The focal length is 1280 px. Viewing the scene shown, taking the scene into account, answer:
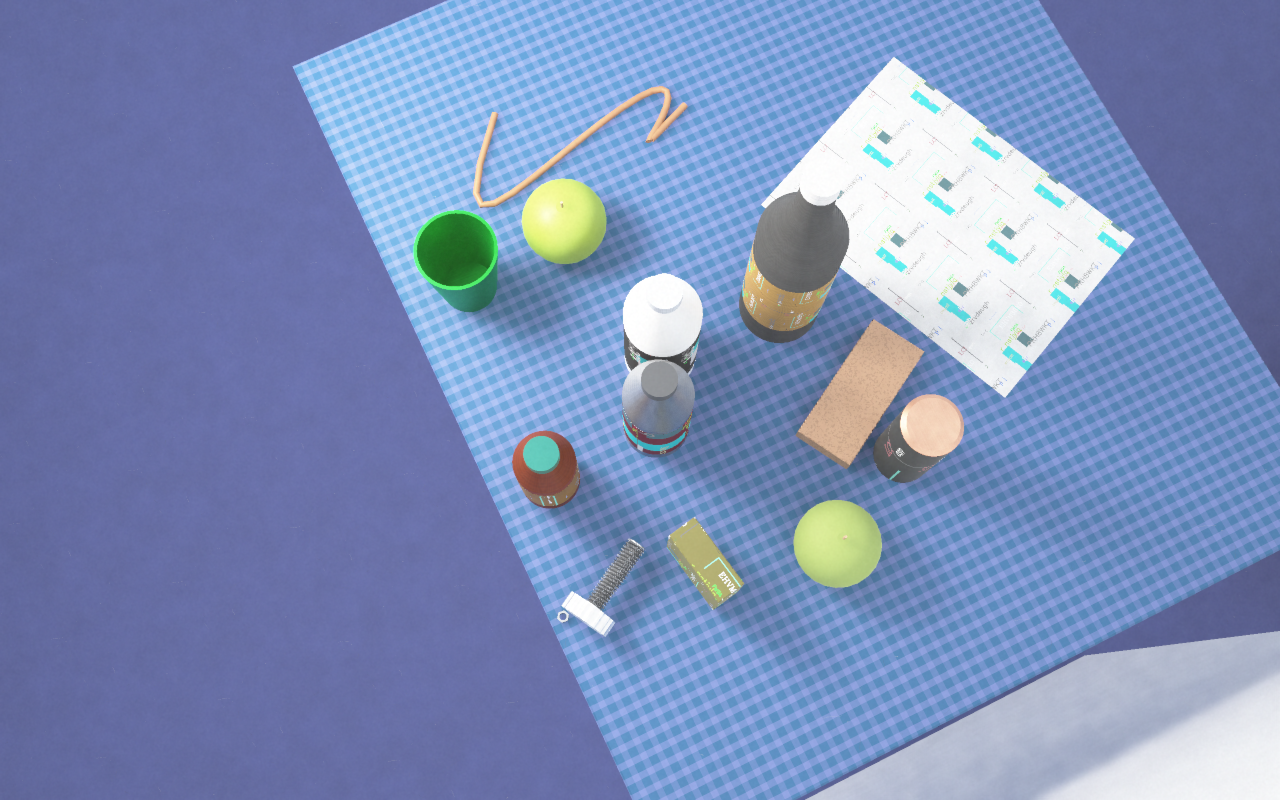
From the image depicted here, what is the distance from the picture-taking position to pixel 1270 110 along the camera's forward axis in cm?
228.6

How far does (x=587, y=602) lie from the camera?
1.111 m

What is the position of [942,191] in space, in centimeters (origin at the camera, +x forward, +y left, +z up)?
(125.4, -29.6, 20.4)

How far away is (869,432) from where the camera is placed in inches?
46.24

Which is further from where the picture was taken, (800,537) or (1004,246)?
(1004,246)

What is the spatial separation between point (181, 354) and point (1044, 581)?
1544 millimetres

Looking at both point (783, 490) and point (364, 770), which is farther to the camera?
point (364, 770)

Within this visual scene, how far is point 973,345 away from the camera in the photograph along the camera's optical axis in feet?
3.992

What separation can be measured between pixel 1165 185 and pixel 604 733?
161.8cm

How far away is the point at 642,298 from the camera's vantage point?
1.059 meters

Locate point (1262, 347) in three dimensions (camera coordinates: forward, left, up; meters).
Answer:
(2.181, -1.061, 0.089)

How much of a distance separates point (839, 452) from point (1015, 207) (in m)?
0.310

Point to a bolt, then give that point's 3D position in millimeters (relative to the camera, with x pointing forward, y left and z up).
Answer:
(604, 590), at (1130, 31, -168)

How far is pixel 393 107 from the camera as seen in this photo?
1.273 metres

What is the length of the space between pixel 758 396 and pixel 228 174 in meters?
1.394

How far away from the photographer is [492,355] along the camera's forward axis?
3.980 feet

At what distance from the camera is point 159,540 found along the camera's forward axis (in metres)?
2.096

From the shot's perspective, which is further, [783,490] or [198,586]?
[198,586]
